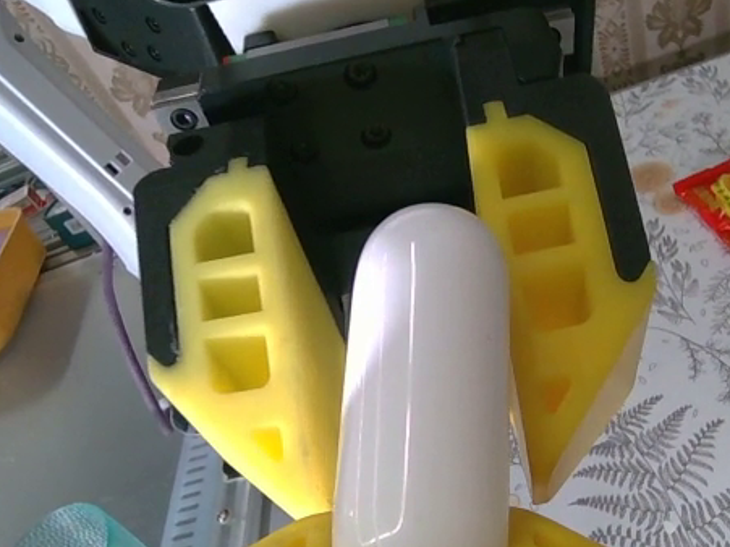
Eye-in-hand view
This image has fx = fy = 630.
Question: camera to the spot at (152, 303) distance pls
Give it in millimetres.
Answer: 112

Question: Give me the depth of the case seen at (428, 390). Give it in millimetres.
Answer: 72

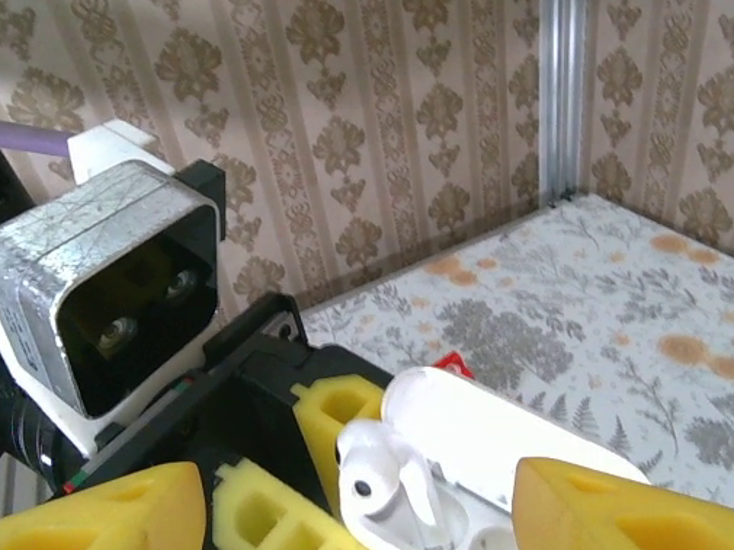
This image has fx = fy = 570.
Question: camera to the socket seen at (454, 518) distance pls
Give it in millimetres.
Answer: 116

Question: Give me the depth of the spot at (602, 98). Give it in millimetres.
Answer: 747

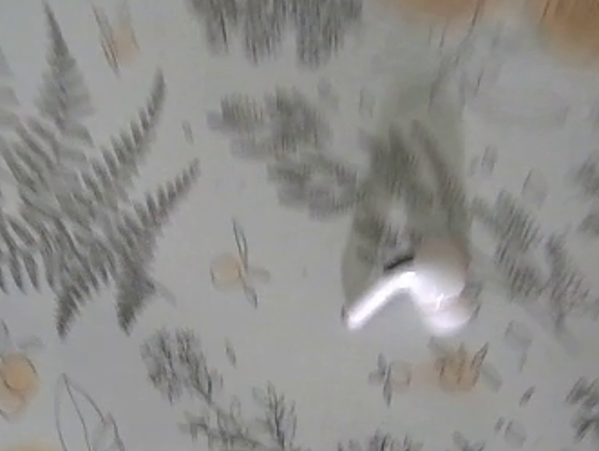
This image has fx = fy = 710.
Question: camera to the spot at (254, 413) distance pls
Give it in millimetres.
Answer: 185

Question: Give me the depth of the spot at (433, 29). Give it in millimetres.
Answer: 192

